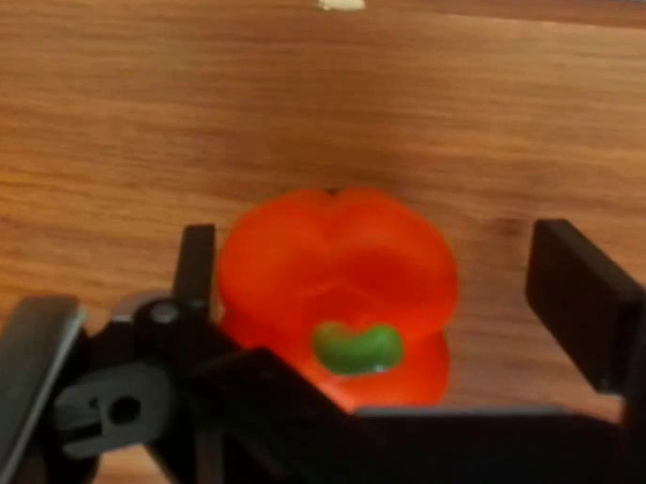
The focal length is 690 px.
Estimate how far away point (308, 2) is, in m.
0.177
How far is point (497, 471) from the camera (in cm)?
8.6
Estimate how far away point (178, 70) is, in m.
0.182
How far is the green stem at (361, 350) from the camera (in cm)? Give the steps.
True size ≈ 1.6 cm
Edge pixels: (314, 348), (403, 352)
Apparent size = √((403 - 314)² + (352 - 348)²) = 89 px
Depth = focal length × true size / apparent size = 690 × 1.6 / 89 = 12.4 cm
